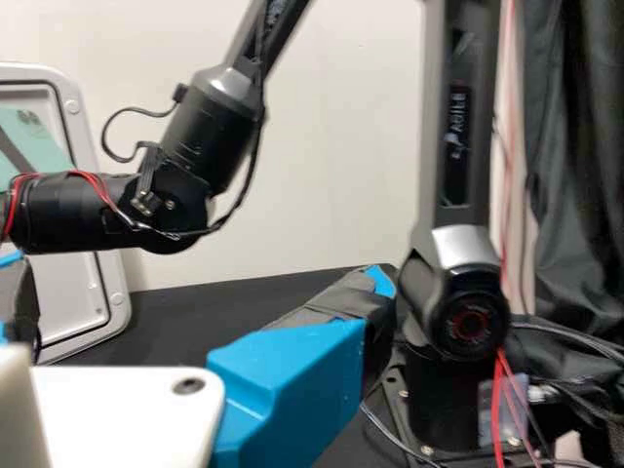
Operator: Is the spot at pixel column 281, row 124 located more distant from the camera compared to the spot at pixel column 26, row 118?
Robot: yep
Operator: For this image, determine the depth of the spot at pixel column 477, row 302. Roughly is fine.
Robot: approx. 297mm
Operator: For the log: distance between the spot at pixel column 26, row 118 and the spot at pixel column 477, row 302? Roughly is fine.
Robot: approx. 373mm
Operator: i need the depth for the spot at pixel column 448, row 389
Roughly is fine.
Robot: approx. 334mm
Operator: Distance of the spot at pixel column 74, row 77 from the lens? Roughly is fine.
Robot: approx. 639mm
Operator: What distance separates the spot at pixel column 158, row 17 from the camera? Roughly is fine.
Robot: approx. 636mm
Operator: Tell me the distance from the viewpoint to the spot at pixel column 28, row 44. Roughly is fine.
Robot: approx. 623mm
